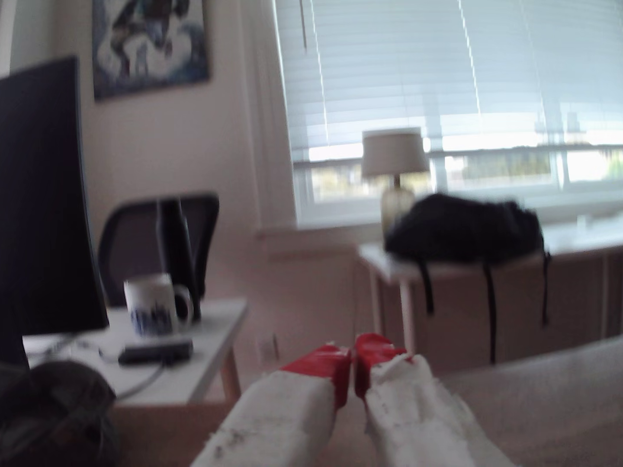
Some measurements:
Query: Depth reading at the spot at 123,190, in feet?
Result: approx. 6.7 feet
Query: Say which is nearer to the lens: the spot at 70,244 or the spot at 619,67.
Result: the spot at 70,244
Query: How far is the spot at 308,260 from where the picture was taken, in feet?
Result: approx. 6.9 feet
